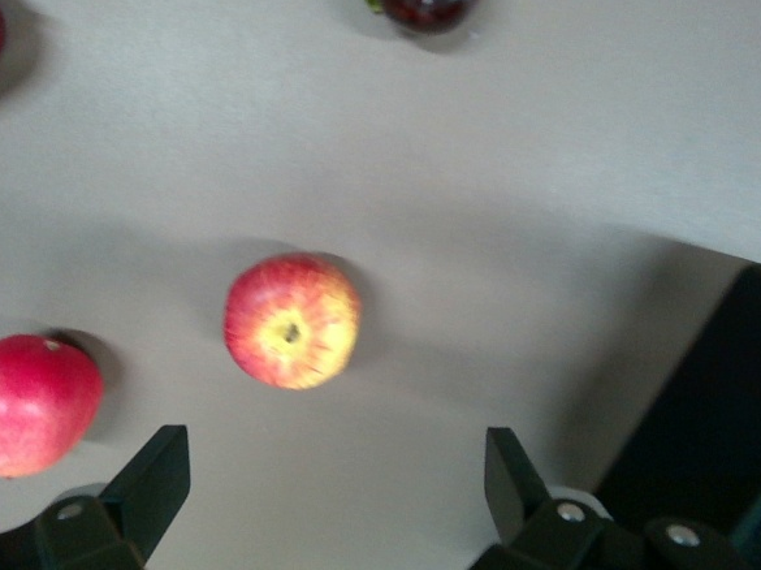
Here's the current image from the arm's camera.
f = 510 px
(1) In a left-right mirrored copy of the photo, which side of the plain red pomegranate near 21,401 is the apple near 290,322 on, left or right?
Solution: Left.
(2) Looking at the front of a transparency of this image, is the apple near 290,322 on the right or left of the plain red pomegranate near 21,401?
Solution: Right.
